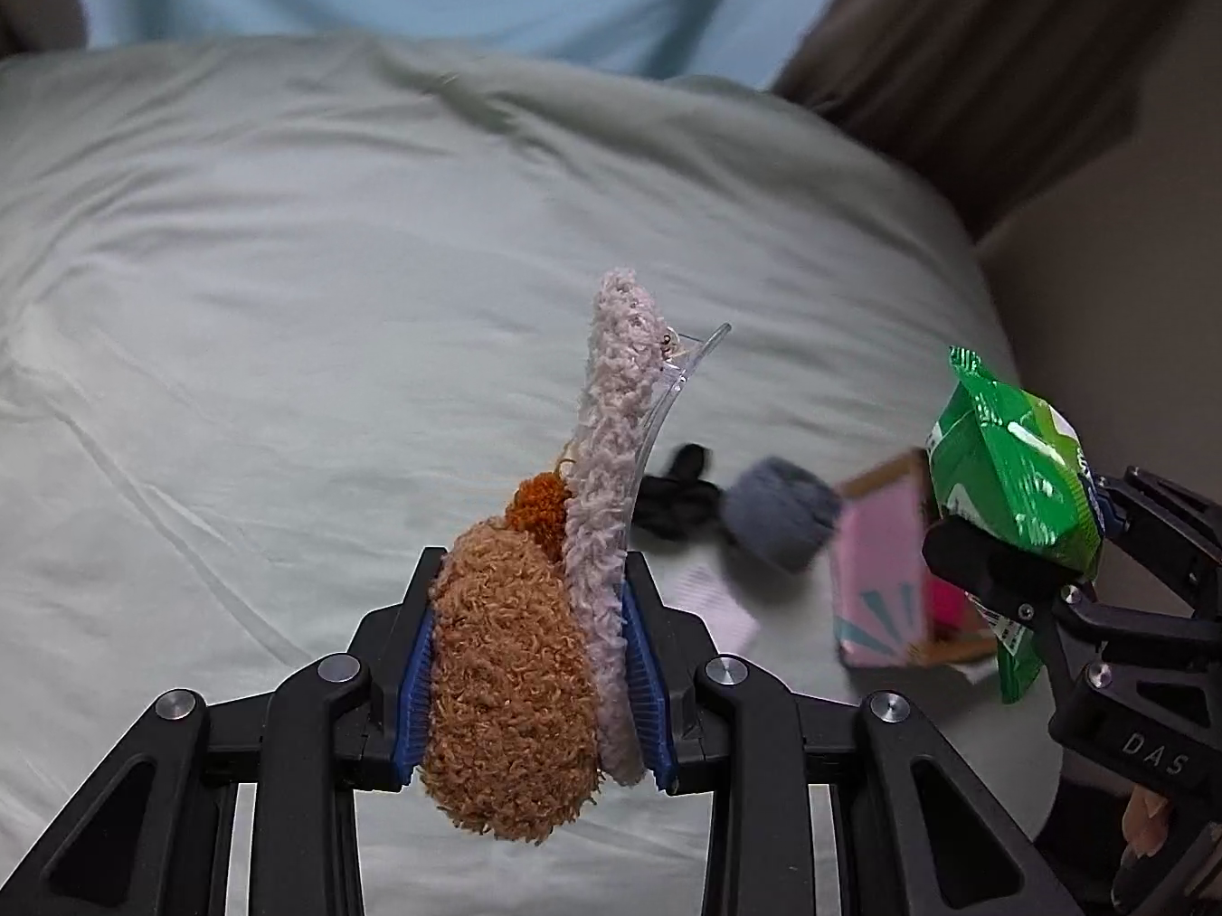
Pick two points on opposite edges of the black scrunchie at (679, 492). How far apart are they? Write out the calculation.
Real span ≈ 7.4 cm
Opposite edges: (669, 540), (693, 443)
Apparent span = √((693 − 669)² + (540 − 443)²) = 100 px
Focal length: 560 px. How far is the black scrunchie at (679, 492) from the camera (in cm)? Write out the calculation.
Depth = focal length × real span / apparent span = 560 × 7.4 / 100 = 41.4 cm
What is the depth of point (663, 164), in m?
0.530
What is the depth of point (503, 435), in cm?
39.1
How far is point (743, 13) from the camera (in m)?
0.665
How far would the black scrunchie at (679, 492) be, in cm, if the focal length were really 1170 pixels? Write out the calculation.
Depth = focal length × real span / apparent span = 1170 × 7.4 / 100 = 86.6 cm
